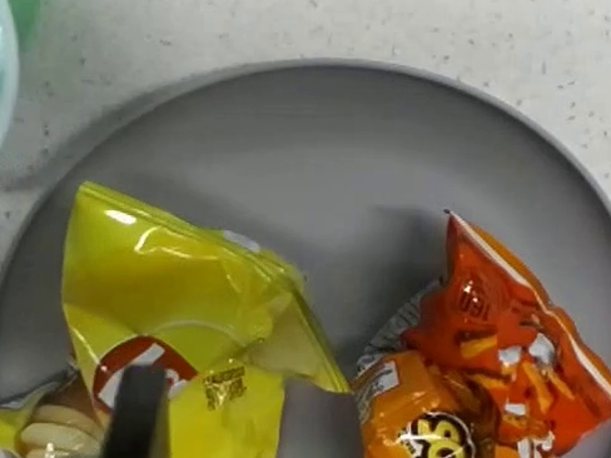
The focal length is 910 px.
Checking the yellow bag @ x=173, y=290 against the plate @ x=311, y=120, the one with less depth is the yellow bag.
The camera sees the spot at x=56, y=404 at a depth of 331 mm.
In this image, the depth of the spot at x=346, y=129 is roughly 343 mm.
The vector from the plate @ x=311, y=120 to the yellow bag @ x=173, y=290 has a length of 89 mm.
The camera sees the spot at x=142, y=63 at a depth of 332 mm.
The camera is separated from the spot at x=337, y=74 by 334 mm.
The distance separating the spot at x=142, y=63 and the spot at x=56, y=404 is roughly 130 mm.
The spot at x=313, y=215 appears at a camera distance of 355 mm.
